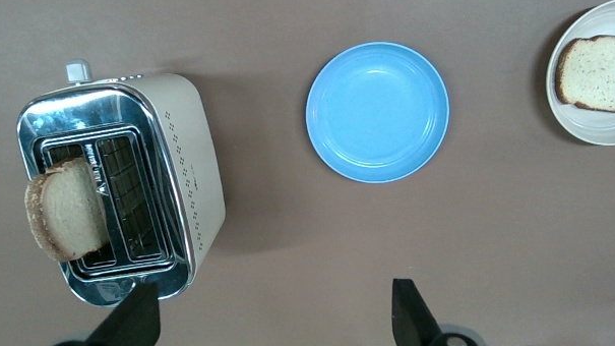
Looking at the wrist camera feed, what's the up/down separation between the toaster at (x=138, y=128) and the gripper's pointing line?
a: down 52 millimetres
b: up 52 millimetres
b
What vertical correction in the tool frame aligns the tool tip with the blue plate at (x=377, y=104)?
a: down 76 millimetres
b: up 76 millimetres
b
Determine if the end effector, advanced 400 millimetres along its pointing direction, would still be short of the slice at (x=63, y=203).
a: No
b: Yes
a
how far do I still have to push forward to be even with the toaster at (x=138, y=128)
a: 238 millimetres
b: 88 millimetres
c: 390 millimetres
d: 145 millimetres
a
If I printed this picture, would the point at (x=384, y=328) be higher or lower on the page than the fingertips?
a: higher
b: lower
b
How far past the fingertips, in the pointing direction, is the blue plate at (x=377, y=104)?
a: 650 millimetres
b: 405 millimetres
b
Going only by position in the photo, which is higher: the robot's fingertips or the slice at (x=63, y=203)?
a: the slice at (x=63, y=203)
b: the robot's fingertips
a
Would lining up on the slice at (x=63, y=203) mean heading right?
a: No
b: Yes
a
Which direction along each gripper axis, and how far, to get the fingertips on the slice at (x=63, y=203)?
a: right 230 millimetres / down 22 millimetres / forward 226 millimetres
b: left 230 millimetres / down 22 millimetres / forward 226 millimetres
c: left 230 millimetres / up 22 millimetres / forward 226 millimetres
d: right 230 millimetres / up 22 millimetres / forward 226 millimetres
b
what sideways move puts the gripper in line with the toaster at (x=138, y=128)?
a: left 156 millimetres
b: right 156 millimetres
a
